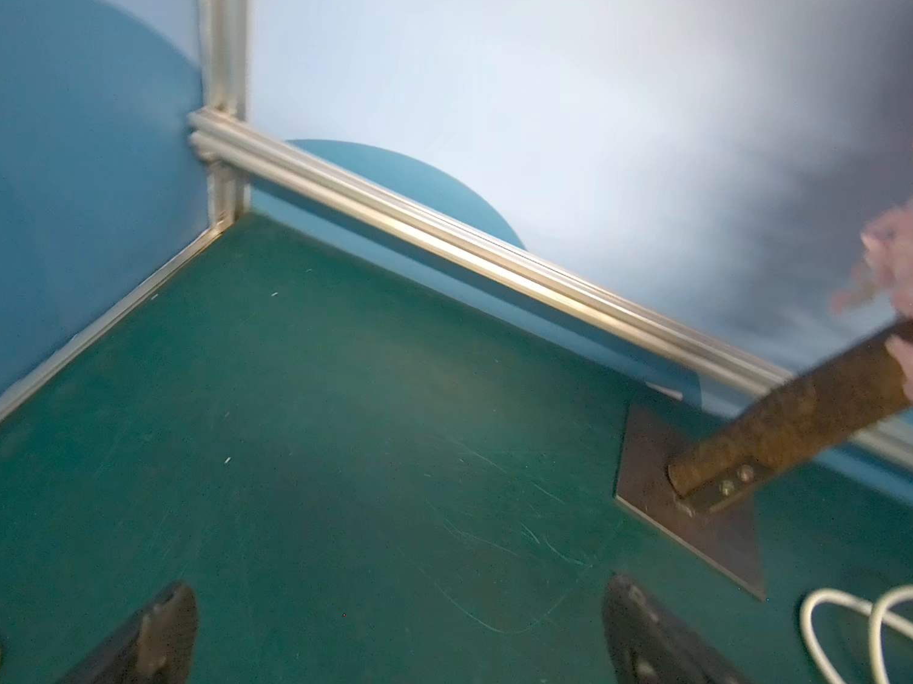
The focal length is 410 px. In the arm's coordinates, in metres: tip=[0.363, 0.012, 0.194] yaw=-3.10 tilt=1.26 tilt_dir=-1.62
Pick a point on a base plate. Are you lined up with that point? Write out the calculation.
Base plate: pixel (717, 535)
Going straight down, the gripper lands: below the picture
Gap right in the picture: about 0.360 m
Gap up in the picture: about 0.122 m
Picture right, in the arm's axes = (cos(yaw), sin(yaw)) = (cos(-3.10), sin(-3.10)) = (-0.999, -0.042)
Picture up, in the arm's axes = (-sin(yaw), cos(yaw)) = (0.042, -0.999)
Move = gap right * picture right + gap up * picture up = 0.360 * (-0.999, -0.042) + 0.122 * (0.042, -0.999) = (-0.355, -0.137) m
Target = tip + move = (0.363, 0.012) + (-0.355, -0.137) = (0.008, -0.125) m
Distance to move = sqrt((-0.355)^2 + (-0.137)^2) = 0.381 m
Lined up (within 0.02 m)? 0.381 >= 0.02, so no
